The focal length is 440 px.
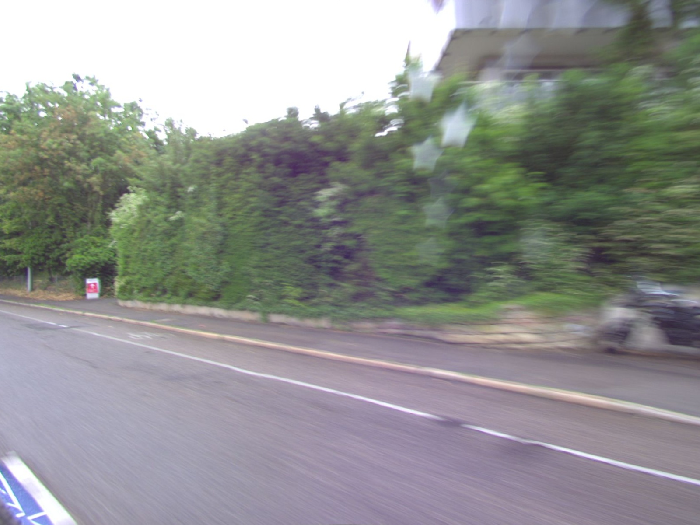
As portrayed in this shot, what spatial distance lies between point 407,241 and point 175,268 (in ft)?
32.8

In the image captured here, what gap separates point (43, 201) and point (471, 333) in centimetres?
2952

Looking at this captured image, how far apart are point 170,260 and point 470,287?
37.4ft

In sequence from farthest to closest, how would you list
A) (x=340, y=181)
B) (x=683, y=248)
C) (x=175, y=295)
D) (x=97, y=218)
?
(x=97, y=218) → (x=175, y=295) → (x=340, y=181) → (x=683, y=248)

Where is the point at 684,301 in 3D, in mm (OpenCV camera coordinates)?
(5363, 599, 7024)

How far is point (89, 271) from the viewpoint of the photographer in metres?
24.0

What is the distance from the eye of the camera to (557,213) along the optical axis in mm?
8454

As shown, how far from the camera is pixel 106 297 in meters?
24.4

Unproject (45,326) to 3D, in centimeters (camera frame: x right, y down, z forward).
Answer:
(-942, 192, 1345)

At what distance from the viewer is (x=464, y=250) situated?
28.5 ft

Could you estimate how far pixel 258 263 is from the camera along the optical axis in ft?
40.8

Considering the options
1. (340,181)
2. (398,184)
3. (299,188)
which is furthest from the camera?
(299,188)

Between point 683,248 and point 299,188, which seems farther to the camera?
point 299,188

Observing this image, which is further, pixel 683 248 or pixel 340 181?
pixel 340 181

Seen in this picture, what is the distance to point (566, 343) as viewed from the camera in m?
7.90

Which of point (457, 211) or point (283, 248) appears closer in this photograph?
point (457, 211)

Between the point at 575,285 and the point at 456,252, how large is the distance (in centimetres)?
220

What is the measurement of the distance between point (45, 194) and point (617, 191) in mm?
27589

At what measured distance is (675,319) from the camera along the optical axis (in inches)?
279

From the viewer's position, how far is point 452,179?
8.94m

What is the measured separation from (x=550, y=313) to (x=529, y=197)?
2102mm

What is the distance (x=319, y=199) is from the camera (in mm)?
11143

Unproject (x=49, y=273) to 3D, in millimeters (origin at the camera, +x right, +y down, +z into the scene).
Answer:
(-23667, 808, 34211)
